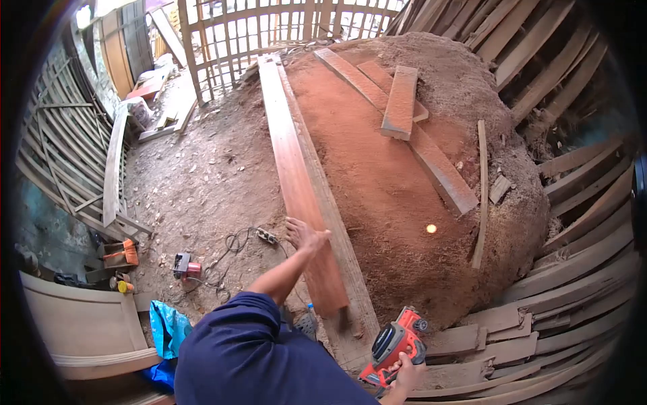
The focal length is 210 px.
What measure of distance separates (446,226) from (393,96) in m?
0.68

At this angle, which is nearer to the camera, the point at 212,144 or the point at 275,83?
the point at 275,83

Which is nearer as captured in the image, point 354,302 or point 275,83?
point 354,302

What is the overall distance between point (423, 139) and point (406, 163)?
0.480 ft

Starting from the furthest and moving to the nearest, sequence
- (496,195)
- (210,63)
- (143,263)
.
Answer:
(210,63), (143,263), (496,195)

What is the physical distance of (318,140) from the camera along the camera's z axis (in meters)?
1.08

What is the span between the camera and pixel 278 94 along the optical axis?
39.70 inches

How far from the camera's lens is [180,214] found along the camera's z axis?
4.883 ft

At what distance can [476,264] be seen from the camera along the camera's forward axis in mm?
840

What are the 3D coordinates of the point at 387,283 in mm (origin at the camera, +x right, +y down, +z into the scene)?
(283, 403, 951)

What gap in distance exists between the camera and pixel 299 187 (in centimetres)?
75.2

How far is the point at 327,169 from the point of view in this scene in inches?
40.84

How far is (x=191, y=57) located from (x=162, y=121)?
92.2cm

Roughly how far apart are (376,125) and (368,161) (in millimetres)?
194

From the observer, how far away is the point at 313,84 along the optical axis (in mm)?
1194

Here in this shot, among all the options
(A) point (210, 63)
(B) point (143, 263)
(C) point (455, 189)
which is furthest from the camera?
(A) point (210, 63)

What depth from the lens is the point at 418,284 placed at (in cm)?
94.3

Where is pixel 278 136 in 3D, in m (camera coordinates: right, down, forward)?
(-0.229, -0.288, 0.860)

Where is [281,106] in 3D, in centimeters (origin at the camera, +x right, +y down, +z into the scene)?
(-24.7, -48.1, 94.5)

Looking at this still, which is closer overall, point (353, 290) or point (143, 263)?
point (353, 290)

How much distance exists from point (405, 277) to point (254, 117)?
6.215ft

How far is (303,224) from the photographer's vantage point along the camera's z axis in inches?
25.59

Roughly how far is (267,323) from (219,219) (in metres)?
1.52
